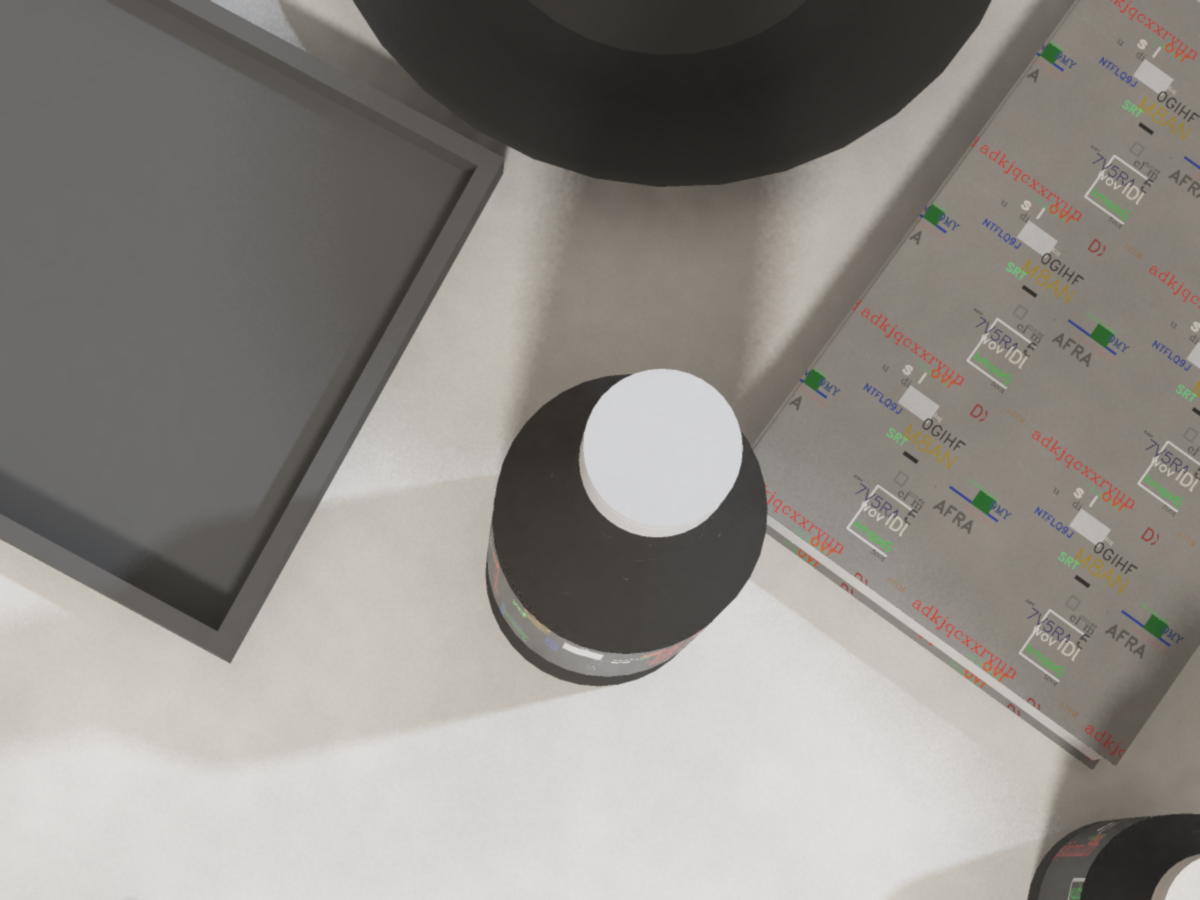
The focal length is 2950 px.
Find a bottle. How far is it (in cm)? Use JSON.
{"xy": [622, 525], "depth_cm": 56.4}
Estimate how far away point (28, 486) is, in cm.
77.5
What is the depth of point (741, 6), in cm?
80.3
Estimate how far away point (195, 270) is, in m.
0.785
